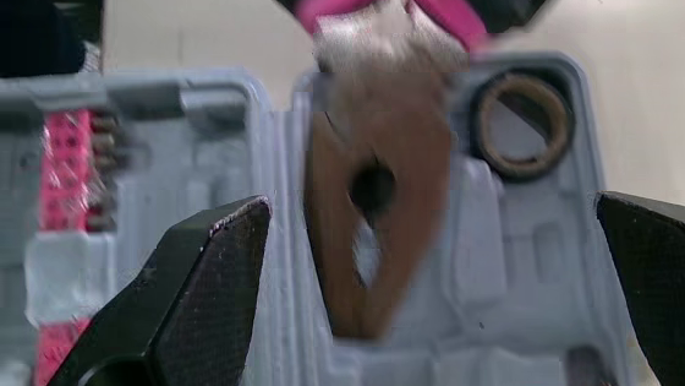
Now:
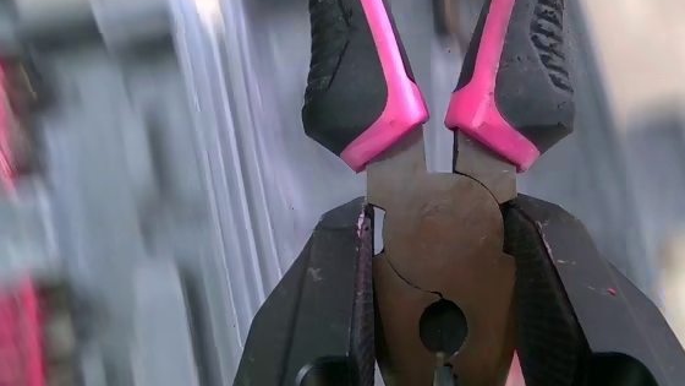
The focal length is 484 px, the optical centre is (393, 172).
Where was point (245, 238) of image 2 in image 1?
[285, 299]
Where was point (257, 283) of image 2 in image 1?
[291, 341]
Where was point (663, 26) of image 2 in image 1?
[661, 151]
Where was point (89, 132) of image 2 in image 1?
[152, 183]
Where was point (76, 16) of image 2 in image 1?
[161, 83]
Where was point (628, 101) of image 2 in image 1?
hidden
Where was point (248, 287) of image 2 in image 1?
[283, 344]
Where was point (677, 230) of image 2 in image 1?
hidden
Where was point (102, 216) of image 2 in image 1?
hidden
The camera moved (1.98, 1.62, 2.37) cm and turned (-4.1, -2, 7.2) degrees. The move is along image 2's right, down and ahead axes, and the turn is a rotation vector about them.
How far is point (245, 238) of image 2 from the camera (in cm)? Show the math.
Same point in image 1: (285, 299)
Lens distortion: small
Corrected for the turn = (285, 299) rotated by (4.1, 2, -7.2) degrees = (318, 273)
Parallax in x = 318 - 245 = 73 px
Pixels from centre = 318 - 393 = -75 px
Depth = (focal length · move right - pixels from centre · move ahead) / parallax = (484 · 1.98 - (-75) · 2.37) / 73 = (958.32 - (-177.75)) / 73 = 1136.07 / 73 = 15.6 cm
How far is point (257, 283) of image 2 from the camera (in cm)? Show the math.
Same point in image 1: (291, 341)
Lens distortion: small
Corrected for the turn = (291, 341) rotated by (4.1, 2, -7.2) degrees = (330, 312)
Parallax in x = 330 - 257 = 73 px
Pixels from centre = 330 - 393 = -63 px
Depth = (focal length · move right - pixels from centre · move ahead) / parallax = (484 · 1.98 - (-63) · 2.37) / 73 = (958.32 - (-149.31)) / 73 = 1107.63 / 73 = 15.2 cm
